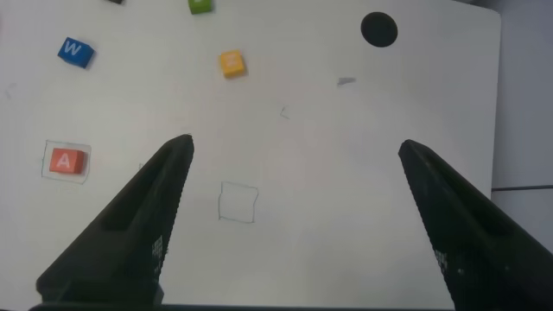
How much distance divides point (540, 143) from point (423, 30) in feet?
0.74

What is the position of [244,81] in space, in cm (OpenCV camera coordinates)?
(-4.2, -10.9, 39.7)

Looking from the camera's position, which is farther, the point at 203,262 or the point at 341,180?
the point at 341,180

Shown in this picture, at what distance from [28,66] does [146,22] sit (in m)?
0.17

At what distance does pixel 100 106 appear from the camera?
37.4 centimetres

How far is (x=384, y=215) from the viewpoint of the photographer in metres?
0.39

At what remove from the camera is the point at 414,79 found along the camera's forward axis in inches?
16.64

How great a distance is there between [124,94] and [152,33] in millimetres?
97

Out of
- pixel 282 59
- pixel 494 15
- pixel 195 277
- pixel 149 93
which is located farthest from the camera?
pixel 494 15

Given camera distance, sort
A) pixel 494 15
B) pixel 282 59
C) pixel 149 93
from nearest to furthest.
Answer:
1. pixel 149 93
2. pixel 282 59
3. pixel 494 15

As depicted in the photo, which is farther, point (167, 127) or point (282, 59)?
point (282, 59)

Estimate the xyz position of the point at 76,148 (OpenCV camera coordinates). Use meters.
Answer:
(-0.259, -0.014, 0.363)

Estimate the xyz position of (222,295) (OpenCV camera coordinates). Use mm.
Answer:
(-66, 175, 356)

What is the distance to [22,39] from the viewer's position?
376 mm

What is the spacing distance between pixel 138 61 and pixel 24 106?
0.513ft

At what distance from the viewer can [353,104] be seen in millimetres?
408

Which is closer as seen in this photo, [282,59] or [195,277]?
[195,277]

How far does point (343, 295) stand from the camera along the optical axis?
370 millimetres

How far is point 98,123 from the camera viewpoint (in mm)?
370

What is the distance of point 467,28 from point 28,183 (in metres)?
0.67

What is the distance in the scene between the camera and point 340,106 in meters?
0.41

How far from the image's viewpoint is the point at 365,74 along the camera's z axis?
0.42m

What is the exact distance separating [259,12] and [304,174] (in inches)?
9.79
